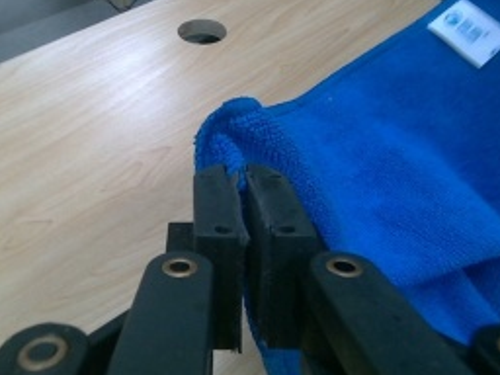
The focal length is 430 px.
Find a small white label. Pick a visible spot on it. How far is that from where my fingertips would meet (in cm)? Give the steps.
Where the fingertips would meet: pixel (230, 203), depth ≈ 11.4 cm
Small white label: pixel (465, 26), depth ≈ 19.6 cm
Ahead = object depth - fingertip depth = 19.6 - 11.4 = 8.2 cm
Right of the fingertips ≈ 11.7 cm
Down from the fingertips ≈ -7.7 cm
Straight-line distance = sqrt(ahead^2 + right^2 + down^2) = sqrt(8.2^2 + 11.7^2 + (-7.7)^2) = 16.2 cm
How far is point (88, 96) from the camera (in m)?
0.355
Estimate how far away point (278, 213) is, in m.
0.084
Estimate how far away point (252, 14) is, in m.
0.450
